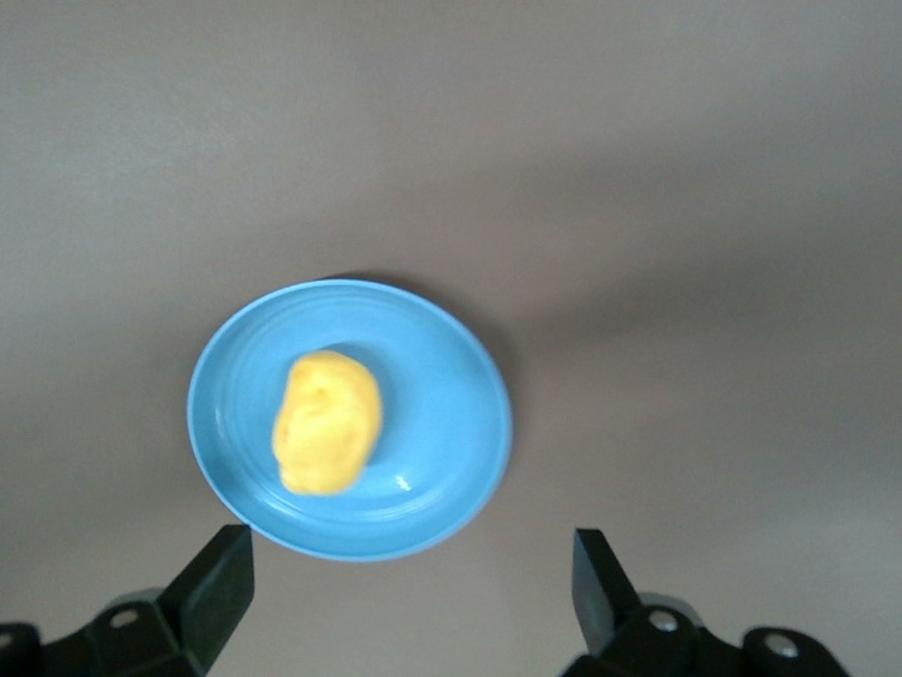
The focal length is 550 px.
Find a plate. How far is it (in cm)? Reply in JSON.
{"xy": [433, 471], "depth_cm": 36.5}
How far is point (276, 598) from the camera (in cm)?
41.2
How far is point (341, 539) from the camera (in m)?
0.379
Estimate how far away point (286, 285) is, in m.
0.328
